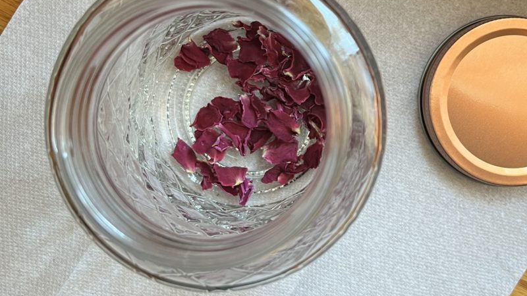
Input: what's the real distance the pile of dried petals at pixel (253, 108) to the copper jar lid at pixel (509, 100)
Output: 114 mm
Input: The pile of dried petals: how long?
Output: 80 mm
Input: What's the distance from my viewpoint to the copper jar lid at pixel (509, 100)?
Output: 445 mm
